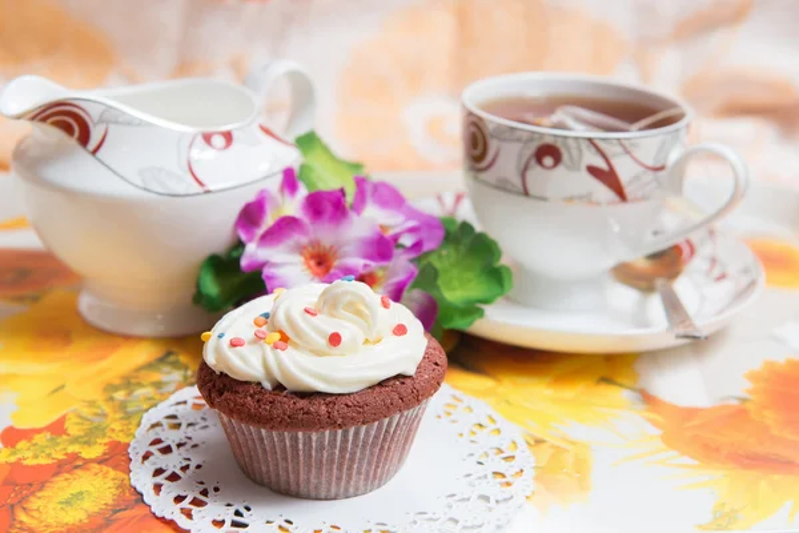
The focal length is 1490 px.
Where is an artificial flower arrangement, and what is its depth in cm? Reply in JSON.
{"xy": [354, 244], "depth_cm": 58.2}
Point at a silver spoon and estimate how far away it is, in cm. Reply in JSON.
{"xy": [661, 284], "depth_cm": 62.8}
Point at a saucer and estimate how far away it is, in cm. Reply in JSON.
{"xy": [626, 307], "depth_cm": 62.3}
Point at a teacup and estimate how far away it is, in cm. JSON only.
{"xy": [577, 185], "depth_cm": 58.9}
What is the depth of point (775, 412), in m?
0.565
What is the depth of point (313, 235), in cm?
58.2
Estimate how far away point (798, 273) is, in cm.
68.5
